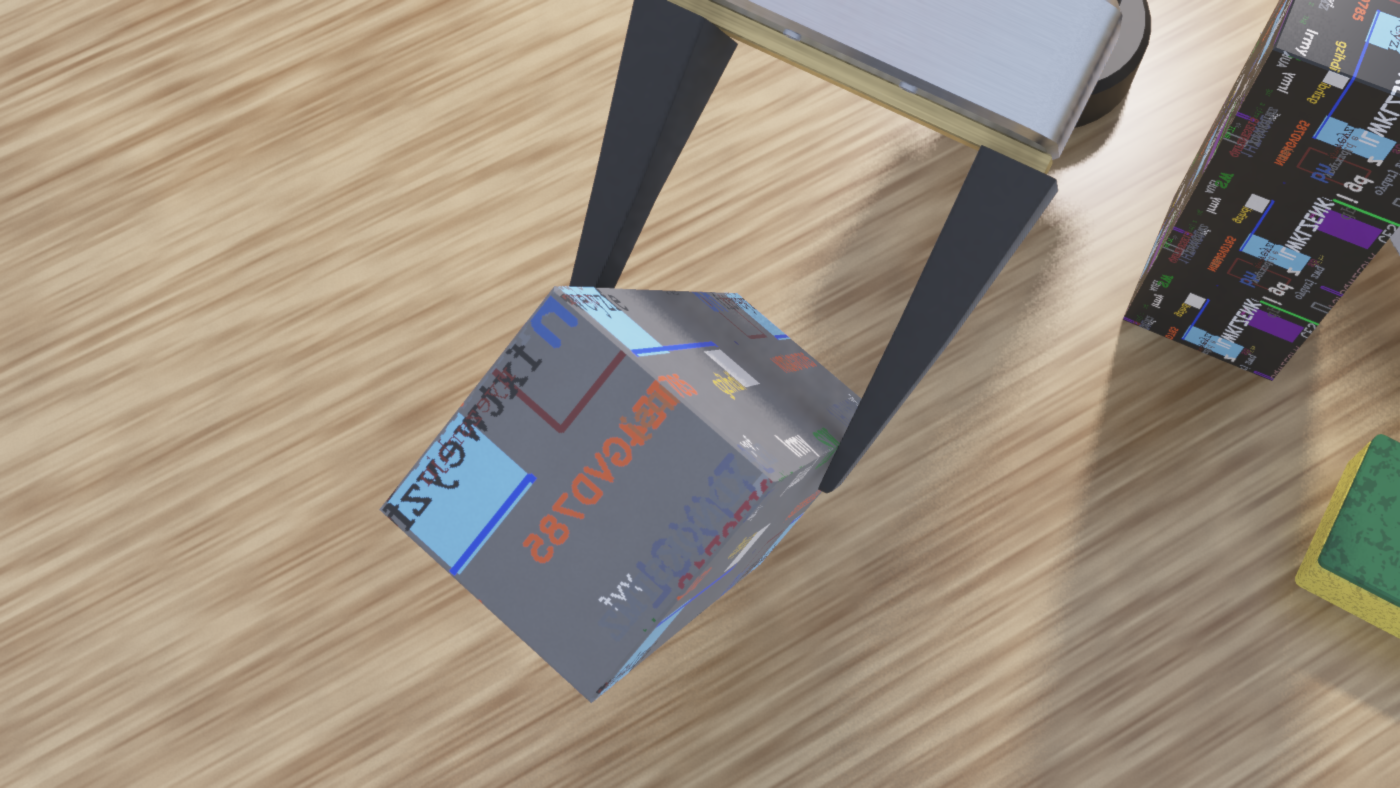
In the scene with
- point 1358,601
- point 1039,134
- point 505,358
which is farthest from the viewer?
point 1358,601

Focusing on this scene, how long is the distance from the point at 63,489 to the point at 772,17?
428 millimetres

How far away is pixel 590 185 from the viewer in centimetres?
75.4

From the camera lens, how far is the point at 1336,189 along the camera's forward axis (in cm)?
58.0

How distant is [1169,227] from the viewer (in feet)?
2.210

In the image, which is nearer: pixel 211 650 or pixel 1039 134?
pixel 1039 134

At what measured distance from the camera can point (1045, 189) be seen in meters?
0.411

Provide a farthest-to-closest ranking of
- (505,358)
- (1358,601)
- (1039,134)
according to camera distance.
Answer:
(1358,601) > (1039,134) > (505,358)

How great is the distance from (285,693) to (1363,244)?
460 millimetres

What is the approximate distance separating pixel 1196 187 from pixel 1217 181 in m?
0.010

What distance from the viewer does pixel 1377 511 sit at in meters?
0.654

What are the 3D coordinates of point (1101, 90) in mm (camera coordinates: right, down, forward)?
(185, -140, 736)

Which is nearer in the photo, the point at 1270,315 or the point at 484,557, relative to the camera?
the point at 484,557

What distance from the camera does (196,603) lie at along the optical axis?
675 mm

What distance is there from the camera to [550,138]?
764mm

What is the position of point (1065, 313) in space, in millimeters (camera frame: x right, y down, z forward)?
(166, -37, 727)

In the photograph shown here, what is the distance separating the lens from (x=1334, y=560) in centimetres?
64.6

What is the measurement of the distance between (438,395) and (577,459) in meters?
0.363

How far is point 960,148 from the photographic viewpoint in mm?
761

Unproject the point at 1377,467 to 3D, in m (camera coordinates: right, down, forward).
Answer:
(0.280, 0.030, 0.661)

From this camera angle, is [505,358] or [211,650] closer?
[505,358]

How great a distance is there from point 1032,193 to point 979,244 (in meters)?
0.019

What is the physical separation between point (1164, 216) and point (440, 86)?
0.350m
